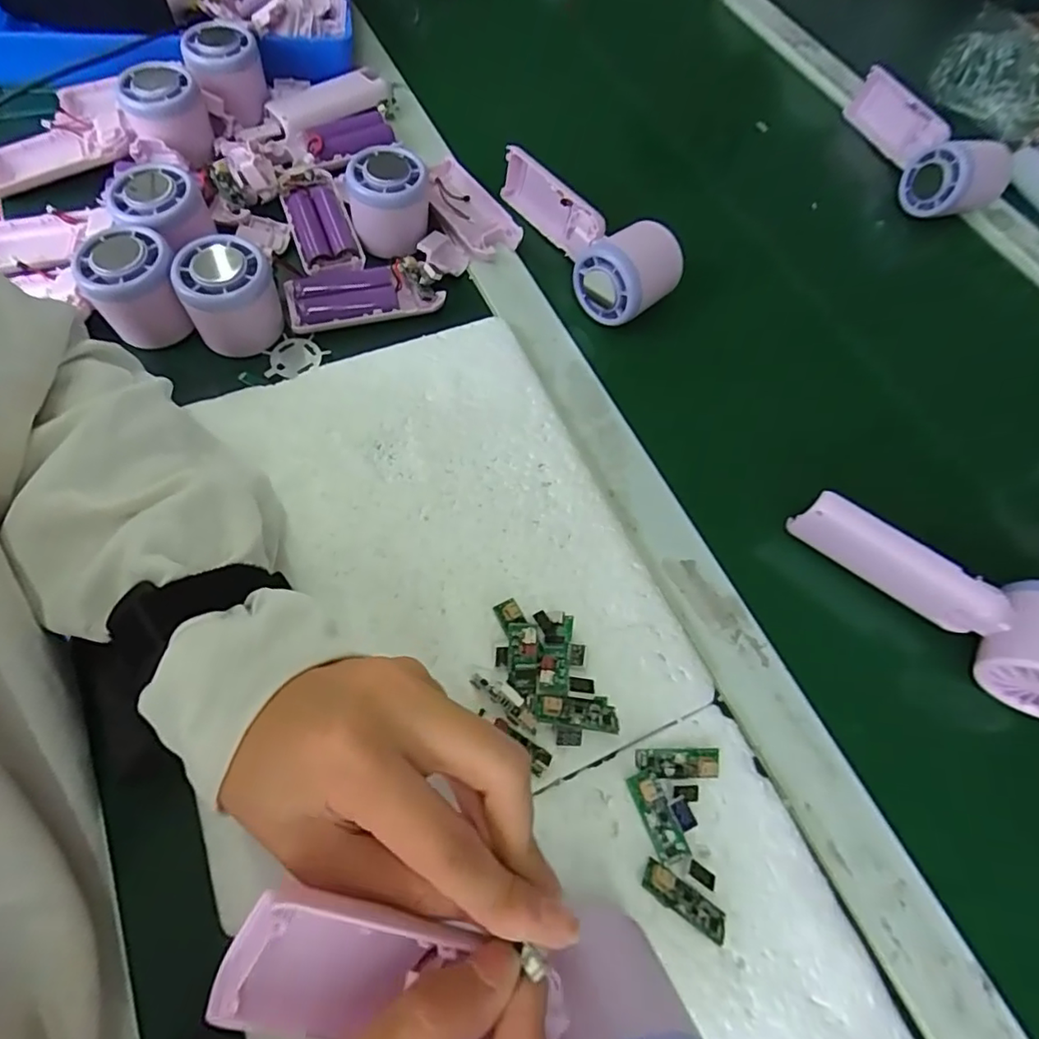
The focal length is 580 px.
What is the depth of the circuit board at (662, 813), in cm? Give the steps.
Edge pixels: (639, 771), (678, 864)
Actual span ≈ 4.6 cm
Span in pixels = √((678 − 639)² + (864 − 771)²) = 101 px
Depth = focal length × actual span / span in pixels = 580 × 4.6 / 101 = 26.4 cm
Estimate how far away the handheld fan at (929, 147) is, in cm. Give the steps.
Edge pixels: (844, 107), (994, 201)
Actual span ≈ 15.9 cm
Span in pixels = √((994 − 844)² + (201 − 107)²) = 177 px
Depth = focal length × actual span / span in pixels = 580 × 15.9 / 177 = 52.1 cm
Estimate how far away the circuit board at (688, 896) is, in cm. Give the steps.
Edge pixels: (643, 870), (725, 931)
Actual span ≈ 4.5 cm
Span in pixels = √((725 − 643)² + (931 − 870)²) = 102 px
Depth = focal length × actual span / span in pixels = 580 × 4.5 / 102 = 25.6 cm
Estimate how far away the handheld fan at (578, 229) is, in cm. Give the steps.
Edge pixels: (507, 145), (633, 319)
Actual span ≈ 15.9 cm
Span in pixels = √((633 − 507)² + (319 − 145)²) = 215 px
Depth = focal length × actual span / span in pixels = 580 × 15.9 / 215 = 42.9 cm
